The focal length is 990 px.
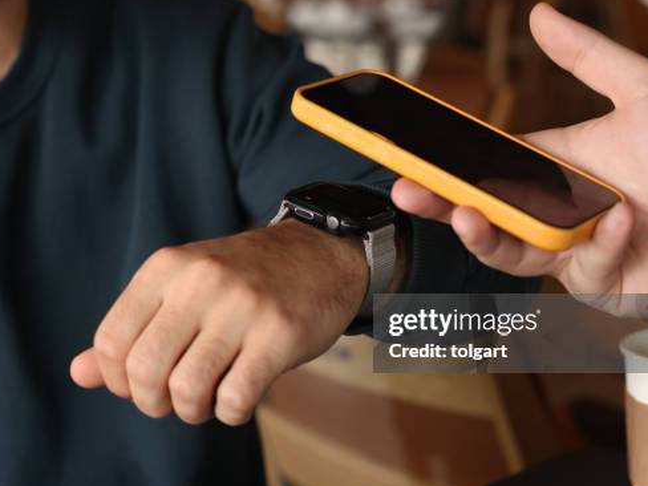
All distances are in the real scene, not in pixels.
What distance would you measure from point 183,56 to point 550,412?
634 mm

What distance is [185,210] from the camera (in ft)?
3.36

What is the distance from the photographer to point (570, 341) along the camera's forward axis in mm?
790

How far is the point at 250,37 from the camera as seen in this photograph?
3.44ft

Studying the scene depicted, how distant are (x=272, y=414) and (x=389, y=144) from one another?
2.41 ft

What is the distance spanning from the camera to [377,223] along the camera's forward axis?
0.75 meters

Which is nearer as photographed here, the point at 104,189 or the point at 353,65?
the point at 104,189

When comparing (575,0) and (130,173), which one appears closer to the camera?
(130,173)

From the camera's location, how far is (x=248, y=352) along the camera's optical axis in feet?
2.03

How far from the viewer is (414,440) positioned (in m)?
1.22

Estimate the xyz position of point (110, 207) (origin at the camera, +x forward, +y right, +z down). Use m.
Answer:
(1.00, -0.22, -0.04)

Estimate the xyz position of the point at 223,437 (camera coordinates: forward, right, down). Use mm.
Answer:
(1012, -103, 200)

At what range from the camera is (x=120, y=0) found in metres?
1.08

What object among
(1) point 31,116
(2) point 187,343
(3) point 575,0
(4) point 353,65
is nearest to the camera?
(2) point 187,343

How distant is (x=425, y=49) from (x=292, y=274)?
2401 millimetres

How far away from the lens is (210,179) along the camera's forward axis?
3.35 feet

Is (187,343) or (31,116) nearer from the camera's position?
(187,343)

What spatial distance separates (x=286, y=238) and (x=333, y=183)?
115 mm

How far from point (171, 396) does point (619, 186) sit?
36 cm

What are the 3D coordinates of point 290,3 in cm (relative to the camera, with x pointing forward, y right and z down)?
(365, -13, -89)

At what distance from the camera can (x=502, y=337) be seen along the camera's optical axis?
78 centimetres

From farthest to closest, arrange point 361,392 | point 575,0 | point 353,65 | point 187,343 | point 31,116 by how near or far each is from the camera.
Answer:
1. point 575,0
2. point 353,65
3. point 361,392
4. point 31,116
5. point 187,343

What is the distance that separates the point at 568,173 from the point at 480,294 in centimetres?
20
